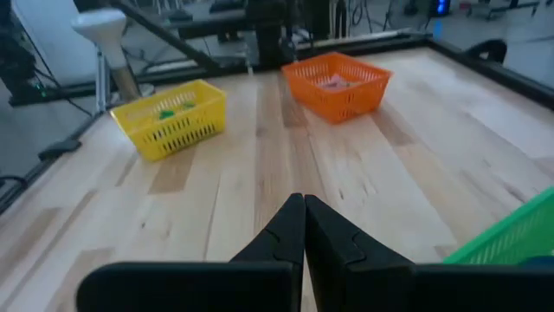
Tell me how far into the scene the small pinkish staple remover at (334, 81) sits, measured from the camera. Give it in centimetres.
It's roughly 49.2 cm from the lens.

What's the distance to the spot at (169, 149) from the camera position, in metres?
Approximately 0.403 m.

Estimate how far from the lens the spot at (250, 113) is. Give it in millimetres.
Around 485 mm.

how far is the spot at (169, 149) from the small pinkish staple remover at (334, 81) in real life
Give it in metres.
Just about 0.296 m.

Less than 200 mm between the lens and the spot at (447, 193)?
No

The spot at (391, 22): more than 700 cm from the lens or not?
No

